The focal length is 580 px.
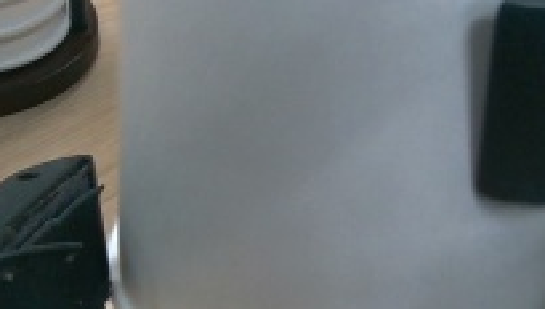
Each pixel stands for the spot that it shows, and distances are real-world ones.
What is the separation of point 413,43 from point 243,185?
0.023 metres

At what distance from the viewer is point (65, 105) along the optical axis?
0.799 feet

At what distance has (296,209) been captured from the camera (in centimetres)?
6.1

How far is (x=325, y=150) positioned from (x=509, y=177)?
1.8 cm

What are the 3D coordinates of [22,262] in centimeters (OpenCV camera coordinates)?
(-3.0, 1.3, 7.2)

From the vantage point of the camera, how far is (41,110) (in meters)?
0.240

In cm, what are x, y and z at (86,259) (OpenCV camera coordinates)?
(-2.6, 1.5, 8.4)

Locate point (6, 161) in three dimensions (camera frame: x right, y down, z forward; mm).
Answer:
(-96, 3, 218)

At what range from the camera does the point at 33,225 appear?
77mm

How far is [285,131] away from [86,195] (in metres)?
0.041

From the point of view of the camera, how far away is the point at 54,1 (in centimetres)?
23.9

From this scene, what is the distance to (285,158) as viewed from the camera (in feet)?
0.194

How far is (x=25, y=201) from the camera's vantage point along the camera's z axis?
0.080 m

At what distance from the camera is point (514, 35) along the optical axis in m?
0.049

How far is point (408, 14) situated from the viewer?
0.168 feet
